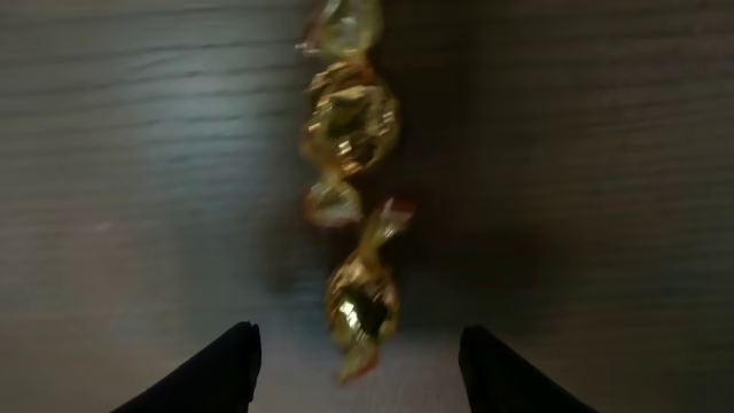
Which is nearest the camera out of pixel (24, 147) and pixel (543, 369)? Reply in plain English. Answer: Pixel (24, 147).
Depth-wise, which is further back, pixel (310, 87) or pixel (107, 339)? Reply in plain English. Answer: Probably pixel (107, 339).
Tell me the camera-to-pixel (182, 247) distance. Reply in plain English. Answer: I'd estimate 10.4 cm.
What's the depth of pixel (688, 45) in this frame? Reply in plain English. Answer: About 9.2 cm from the camera.
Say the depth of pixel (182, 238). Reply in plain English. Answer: Approximately 10.3 cm.
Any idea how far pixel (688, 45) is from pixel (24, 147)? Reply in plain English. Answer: Just about 16.8 cm.
